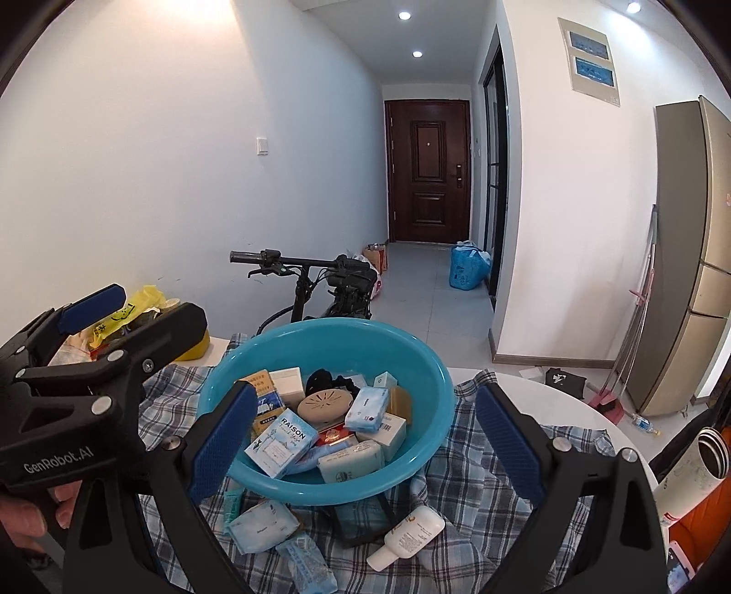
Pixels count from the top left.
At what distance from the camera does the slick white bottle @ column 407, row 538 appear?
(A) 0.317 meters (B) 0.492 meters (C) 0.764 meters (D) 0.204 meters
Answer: (D)
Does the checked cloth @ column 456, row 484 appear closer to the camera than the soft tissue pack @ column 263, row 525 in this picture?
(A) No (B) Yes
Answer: (A)
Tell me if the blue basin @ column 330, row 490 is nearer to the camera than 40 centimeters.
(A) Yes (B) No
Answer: (A)
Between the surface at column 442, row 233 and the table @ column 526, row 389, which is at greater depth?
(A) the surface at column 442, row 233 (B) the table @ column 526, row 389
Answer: (A)
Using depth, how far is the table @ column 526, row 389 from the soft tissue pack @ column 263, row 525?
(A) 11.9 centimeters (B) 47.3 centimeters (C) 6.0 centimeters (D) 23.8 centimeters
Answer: (B)
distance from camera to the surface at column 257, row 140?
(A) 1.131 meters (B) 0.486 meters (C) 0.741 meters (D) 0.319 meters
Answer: (A)
